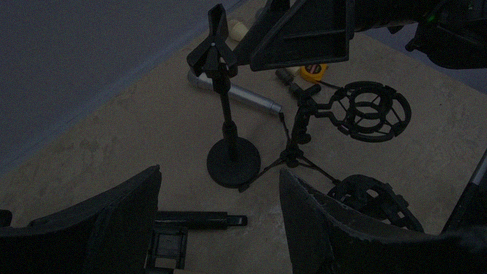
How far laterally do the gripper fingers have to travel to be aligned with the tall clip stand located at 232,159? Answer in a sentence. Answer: The sideways correction needed to align the end effector with the tall clip stand located at 232,159 is 0.6 cm right.
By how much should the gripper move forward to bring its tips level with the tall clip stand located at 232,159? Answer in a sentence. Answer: Moving straight along its axis, the tool tip reaches the level of the tall clip stand located at 232,159 after 21.7 cm.
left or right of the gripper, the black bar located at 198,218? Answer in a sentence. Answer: To bring the tool in line with the black bar located at 198,218, nudge it left.
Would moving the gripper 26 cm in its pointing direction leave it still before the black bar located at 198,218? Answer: no
